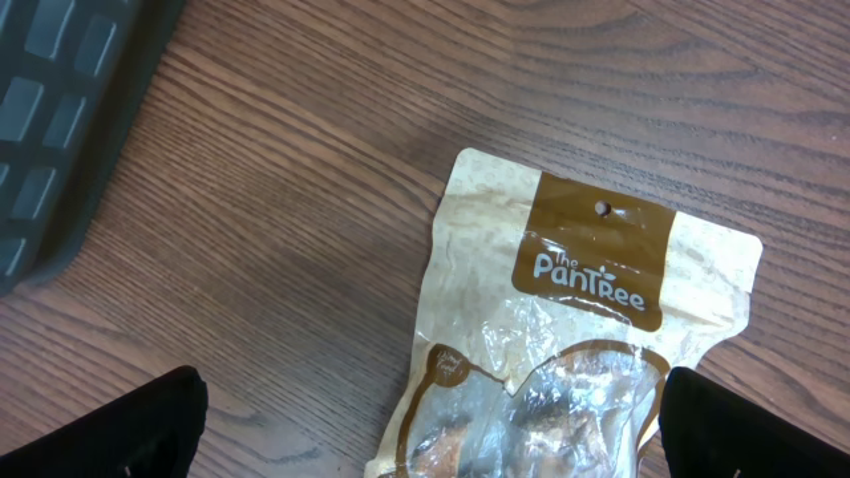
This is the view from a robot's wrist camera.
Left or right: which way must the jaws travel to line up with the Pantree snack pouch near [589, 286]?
right
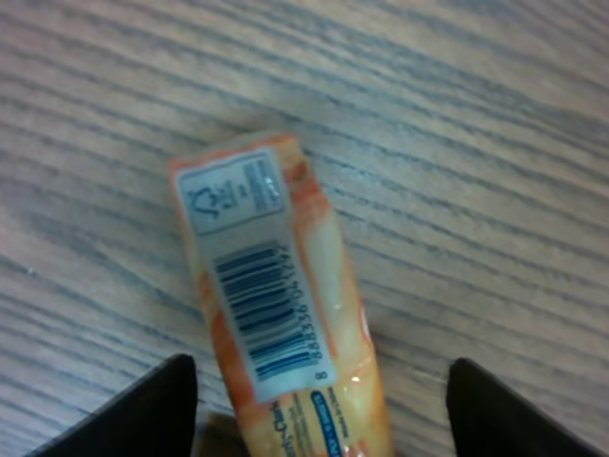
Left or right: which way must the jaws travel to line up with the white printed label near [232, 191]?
left
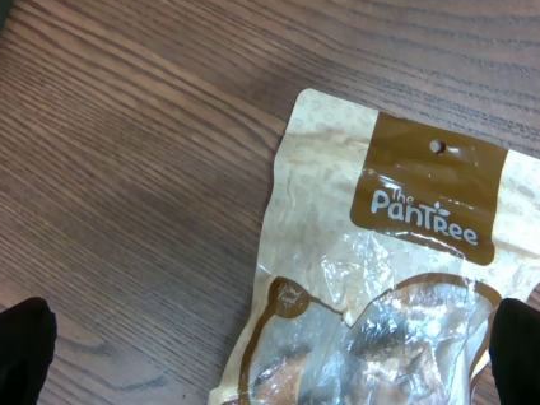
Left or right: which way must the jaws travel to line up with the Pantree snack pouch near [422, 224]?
right
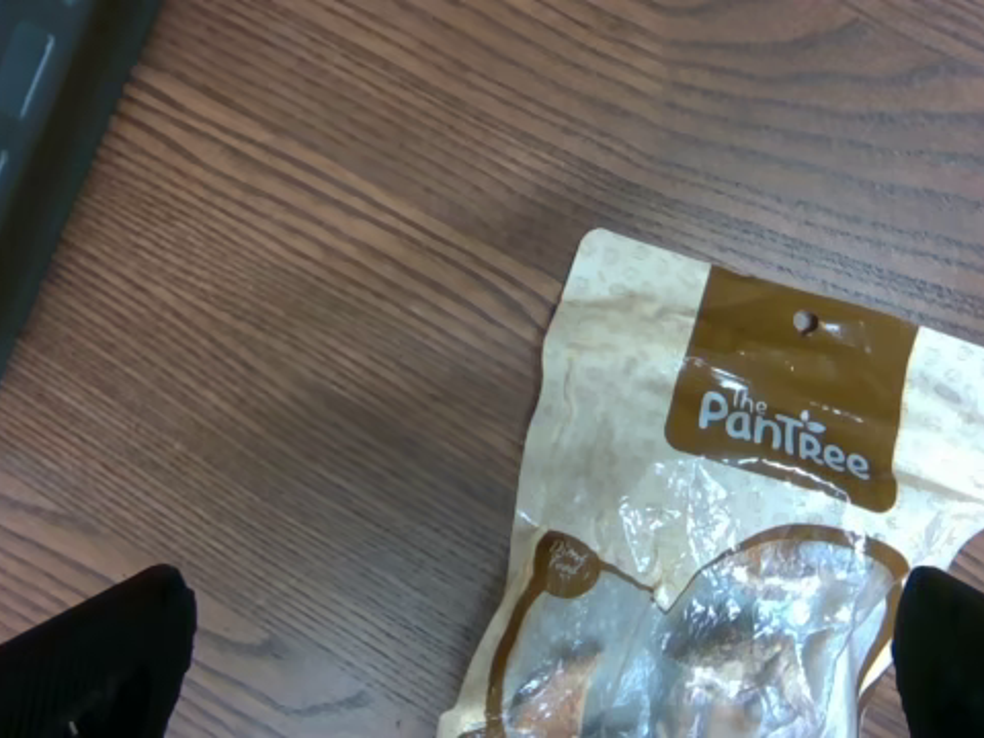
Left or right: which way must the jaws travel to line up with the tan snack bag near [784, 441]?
right
